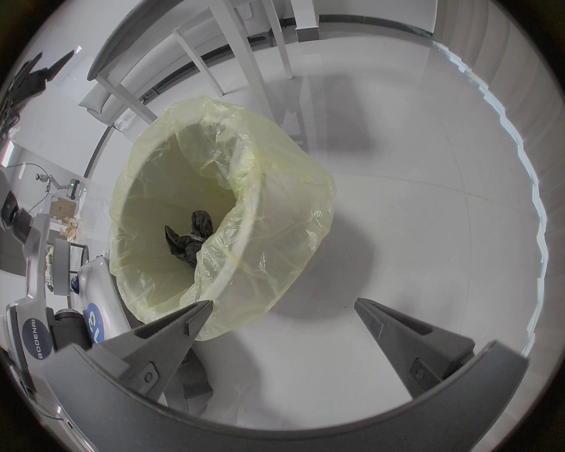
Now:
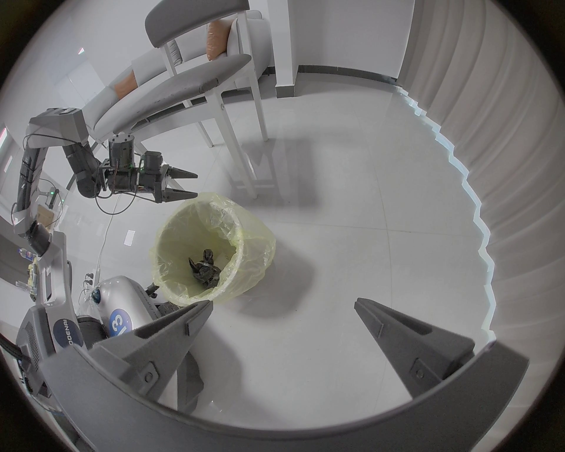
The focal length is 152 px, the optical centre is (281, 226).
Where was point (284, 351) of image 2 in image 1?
[322, 363]
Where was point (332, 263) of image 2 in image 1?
[402, 235]
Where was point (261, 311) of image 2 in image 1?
[292, 306]
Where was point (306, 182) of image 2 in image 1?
[352, 120]
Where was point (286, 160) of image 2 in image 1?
[320, 96]
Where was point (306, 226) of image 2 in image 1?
[361, 177]
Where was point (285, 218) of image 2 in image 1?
[327, 165]
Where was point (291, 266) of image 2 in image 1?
[340, 239]
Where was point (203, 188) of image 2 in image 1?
hidden
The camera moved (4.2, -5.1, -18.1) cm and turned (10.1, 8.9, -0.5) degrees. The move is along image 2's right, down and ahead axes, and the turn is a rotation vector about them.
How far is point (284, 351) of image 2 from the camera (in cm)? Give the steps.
In image 1: (322, 363)
Lens distortion: too large to triangulate
Depth ≈ 38.8 cm
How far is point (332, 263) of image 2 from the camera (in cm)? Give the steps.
In image 1: (402, 235)
Lens distortion: too large to triangulate
Depth ≈ 47.5 cm
